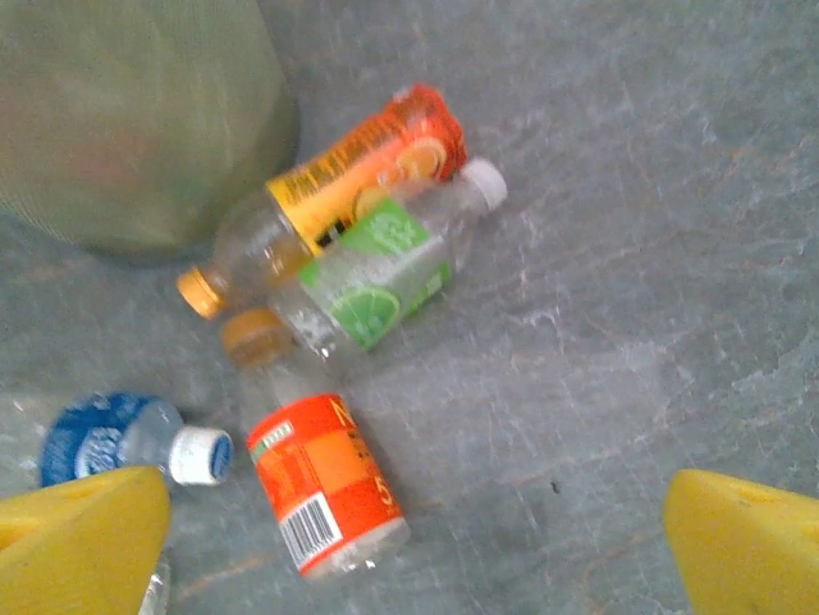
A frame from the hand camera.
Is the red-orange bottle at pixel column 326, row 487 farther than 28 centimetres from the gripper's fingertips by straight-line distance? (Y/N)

N

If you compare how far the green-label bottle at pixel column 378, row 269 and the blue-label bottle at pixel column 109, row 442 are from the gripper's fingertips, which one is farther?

the blue-label bottle

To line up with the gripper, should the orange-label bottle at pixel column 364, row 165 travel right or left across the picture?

right

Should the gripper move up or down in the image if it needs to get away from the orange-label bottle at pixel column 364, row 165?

down

